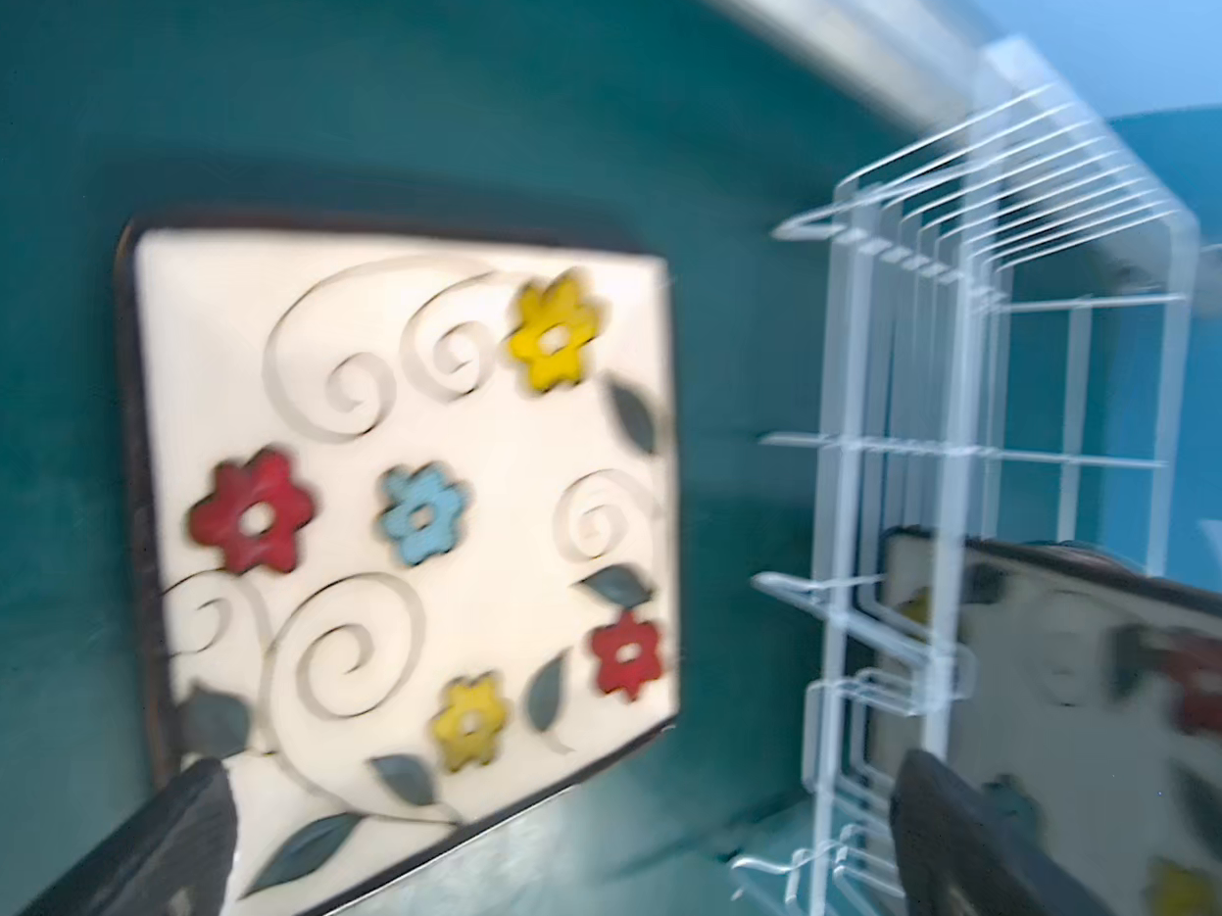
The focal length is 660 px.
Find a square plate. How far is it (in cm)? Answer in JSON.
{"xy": [400, 431], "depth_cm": 22.6}
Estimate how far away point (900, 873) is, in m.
0.081
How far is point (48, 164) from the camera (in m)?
0.182
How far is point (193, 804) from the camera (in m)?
0.072
